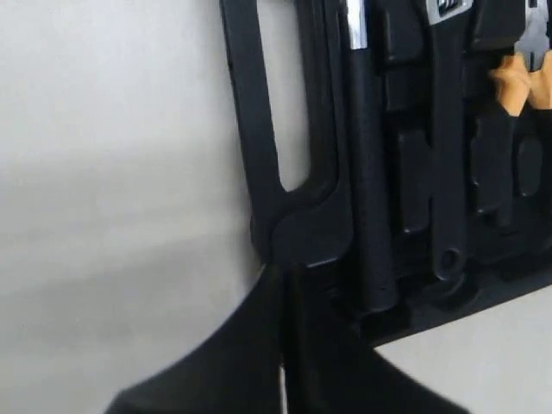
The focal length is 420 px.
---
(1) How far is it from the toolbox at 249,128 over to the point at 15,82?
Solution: The distance of the toolbox at 249,128 from the point at 15,82 is about 9.6cm.
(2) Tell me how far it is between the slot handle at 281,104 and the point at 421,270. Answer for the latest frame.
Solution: A straight line from the slot handle at 281,104 to the point at 421,270 would be 12.2cm long.
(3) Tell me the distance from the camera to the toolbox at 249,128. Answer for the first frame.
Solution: The toolbox at 249,128 is at a depth of 18.6cm.
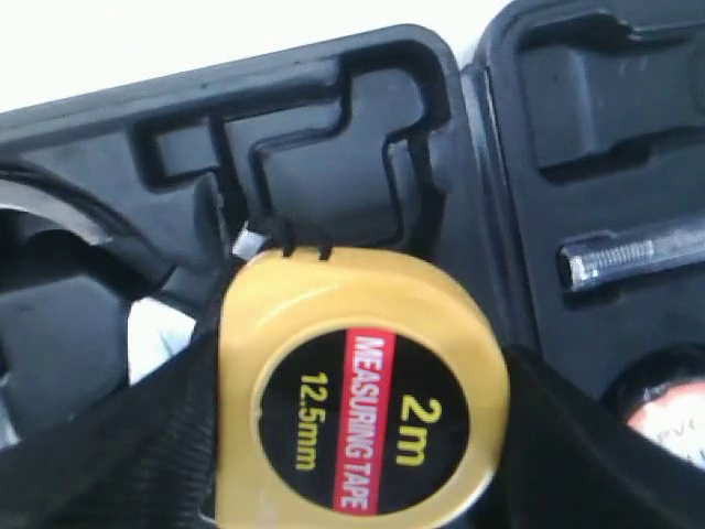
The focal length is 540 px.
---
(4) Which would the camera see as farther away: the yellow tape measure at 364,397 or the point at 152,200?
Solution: For the yellow tape measure at 364,397 versus the point at 152,200, the deeper object is the point at 152,200.
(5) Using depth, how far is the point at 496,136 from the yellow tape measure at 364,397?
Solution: From the point at 496,136 to the yellow tape measure at 364,397 it is 8.8cm.
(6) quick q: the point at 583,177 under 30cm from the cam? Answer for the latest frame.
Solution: yes
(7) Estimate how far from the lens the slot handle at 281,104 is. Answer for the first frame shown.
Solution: Measured from the camera, the slot handle at 281,104 is 21.0cm away.
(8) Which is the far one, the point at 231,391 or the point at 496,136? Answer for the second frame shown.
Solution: Comparing how far the point at 231,391 and the point at 496,136 are from the camera, the farther is the point at 496,136.
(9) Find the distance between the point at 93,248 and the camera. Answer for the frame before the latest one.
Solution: Measured from the camera, the point at 93,248 is 19.6cm away.
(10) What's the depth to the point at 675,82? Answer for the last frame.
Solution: In camera coordinates, the point at 675,82 has a depth of 17.9cm.
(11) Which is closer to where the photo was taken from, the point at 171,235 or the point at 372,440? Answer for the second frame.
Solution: Comparing the point at 171,235 and the point at 372,440, the smaller distance from the camera belongs to the point at 372,440.
